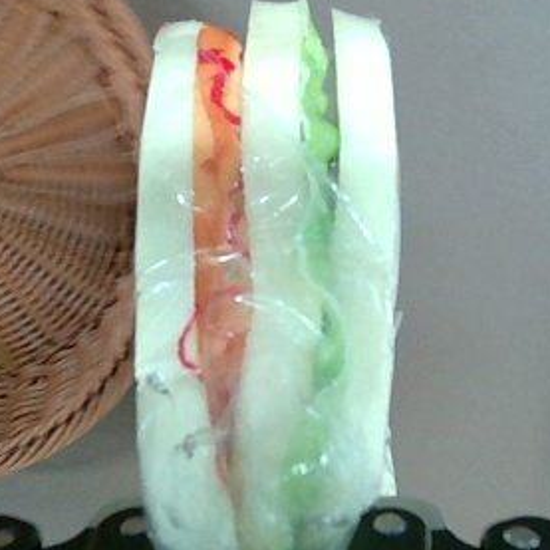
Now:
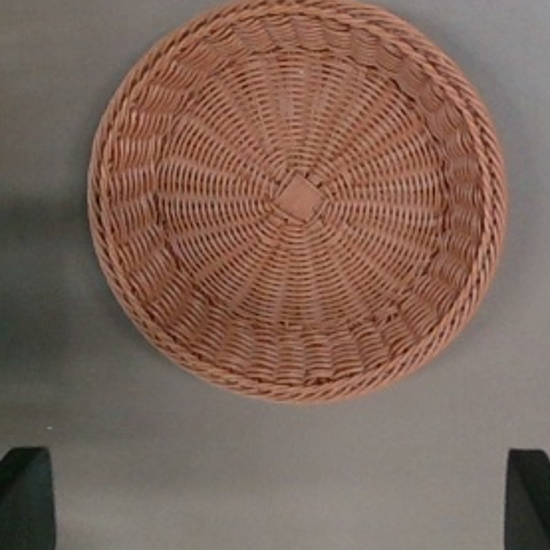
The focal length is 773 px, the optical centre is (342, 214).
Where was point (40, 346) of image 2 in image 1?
out of view
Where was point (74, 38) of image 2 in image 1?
out of view
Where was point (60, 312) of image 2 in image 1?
out of view
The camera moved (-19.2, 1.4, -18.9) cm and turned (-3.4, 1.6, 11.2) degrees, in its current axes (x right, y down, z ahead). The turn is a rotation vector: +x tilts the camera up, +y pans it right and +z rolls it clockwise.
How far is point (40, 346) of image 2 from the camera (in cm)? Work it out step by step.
In image 1: out of view, so can't triangulate
Depth by eye ≈ 62.6 cm
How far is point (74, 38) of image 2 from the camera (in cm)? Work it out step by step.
In image 1: out of view, so can't triangulate
Depth by eye ≈ 57.2 cm
